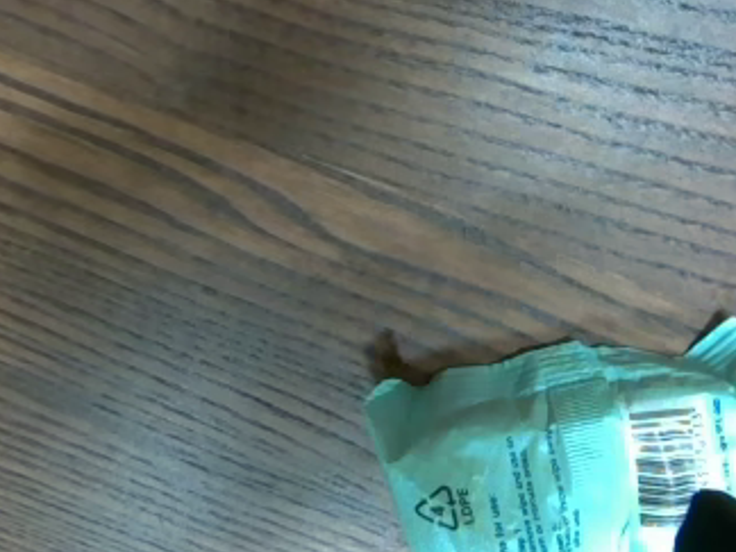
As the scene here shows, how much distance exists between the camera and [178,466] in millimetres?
181

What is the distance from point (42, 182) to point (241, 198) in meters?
0.05

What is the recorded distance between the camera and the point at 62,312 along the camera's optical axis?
170 mm

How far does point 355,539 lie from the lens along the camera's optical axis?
185 millimetres

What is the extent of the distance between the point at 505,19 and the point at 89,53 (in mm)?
87

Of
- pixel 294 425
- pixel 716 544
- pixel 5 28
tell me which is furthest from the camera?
pixel 294 425

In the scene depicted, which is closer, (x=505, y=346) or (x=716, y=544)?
(x=716, y=544)

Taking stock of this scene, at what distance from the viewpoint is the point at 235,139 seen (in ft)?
0.52

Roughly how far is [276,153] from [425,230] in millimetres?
37

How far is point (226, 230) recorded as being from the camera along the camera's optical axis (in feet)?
0.54

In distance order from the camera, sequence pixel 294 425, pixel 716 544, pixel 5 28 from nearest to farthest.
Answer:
1. pixel 716 544
2. pixel 5 28
3. pixel 294 425

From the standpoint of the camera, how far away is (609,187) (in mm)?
159

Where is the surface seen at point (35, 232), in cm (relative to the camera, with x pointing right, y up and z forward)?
(-7.7, 1.0, 16.4)

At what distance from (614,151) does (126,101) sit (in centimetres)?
10.4

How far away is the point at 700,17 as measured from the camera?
0.15 metres

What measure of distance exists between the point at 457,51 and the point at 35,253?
0.344ft

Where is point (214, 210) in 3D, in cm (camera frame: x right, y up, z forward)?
(-3.4, 1.5, 16.2)

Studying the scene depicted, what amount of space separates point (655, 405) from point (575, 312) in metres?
0.03

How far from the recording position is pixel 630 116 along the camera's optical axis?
154mm

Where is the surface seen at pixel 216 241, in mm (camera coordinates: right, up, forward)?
(-34, 8, 164)

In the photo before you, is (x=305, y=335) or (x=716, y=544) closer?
(x=716, y=544)

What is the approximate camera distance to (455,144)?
0.16 m

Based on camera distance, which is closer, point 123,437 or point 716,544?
point 716,544
